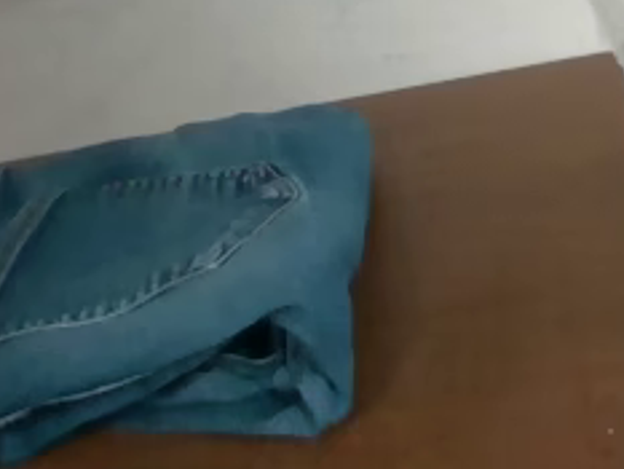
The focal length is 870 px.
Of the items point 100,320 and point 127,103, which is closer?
point 100,320

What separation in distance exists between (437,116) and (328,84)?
9.9cm

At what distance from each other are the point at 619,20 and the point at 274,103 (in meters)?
0.385

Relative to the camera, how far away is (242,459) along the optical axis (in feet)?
1.187

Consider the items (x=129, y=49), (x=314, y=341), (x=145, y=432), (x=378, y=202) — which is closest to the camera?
(x=314, y=341)

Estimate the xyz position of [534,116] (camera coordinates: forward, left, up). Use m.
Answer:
(0.535, -0.141, 0.075)

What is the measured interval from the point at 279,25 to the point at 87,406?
0.321 meters

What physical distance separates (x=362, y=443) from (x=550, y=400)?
7.6 cm

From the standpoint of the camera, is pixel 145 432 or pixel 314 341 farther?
pixel 145 432

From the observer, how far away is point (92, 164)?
543 millimetres

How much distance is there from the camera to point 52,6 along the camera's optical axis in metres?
0.629

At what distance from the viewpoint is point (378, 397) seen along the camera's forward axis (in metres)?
0.368

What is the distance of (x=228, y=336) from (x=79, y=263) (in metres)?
0.123

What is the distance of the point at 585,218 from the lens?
16.98 inches

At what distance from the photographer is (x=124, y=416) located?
39.7cm

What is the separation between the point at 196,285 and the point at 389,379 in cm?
9.0

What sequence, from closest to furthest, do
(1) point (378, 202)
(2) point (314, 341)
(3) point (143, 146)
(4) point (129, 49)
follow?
(2) point (314, 341), (1) point (378, 202), (3) point (143, 146), (4) point (129, 49)

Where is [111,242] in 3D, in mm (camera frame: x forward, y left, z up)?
(464, 99, -3)

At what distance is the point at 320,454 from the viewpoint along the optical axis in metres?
0.352

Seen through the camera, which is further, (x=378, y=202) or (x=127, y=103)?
(x=127, y=103)

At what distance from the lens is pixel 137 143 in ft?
1.806

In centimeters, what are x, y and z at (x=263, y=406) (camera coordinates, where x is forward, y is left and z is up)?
(37.0, 1.8, -7.0)

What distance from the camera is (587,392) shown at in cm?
33.5
